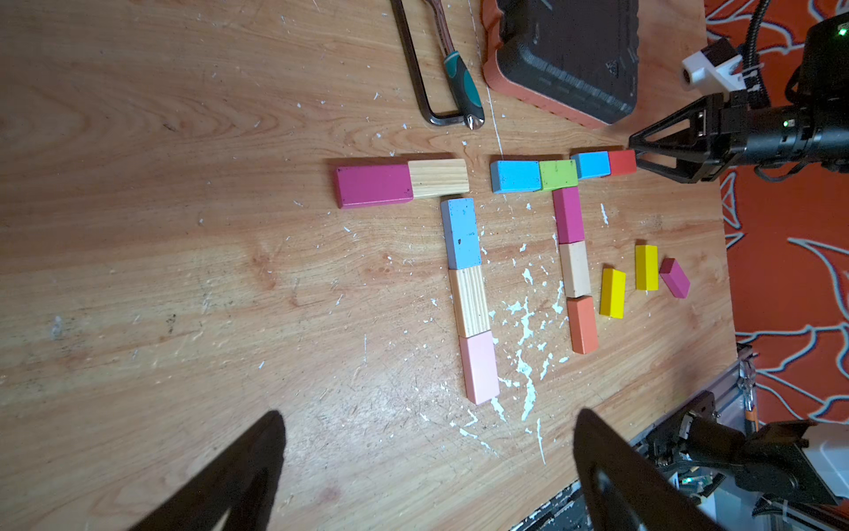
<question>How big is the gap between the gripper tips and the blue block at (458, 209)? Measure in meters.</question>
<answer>Close to 0.201 m.</answer>
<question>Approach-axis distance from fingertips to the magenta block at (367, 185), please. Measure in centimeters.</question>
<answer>17.0 cm forward.</answer>
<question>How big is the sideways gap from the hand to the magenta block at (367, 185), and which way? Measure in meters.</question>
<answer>For the magenta block at (367, 185): 0.048 m to the left.</answer>
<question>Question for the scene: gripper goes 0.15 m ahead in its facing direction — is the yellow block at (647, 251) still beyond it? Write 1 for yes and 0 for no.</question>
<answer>1</answer>
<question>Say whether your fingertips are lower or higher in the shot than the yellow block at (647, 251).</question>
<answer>In the shot, the fingertips appear lower than the yellow block at (647, 251).</answer>
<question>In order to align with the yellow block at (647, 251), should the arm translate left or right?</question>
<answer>That's right.</answer>
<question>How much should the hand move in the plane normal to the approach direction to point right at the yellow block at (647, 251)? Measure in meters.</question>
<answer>The alignment correction needed for the yellow block at (647, 251) in gripper coordinates is 0.308 m to the right and 0.094 m down.</answer>
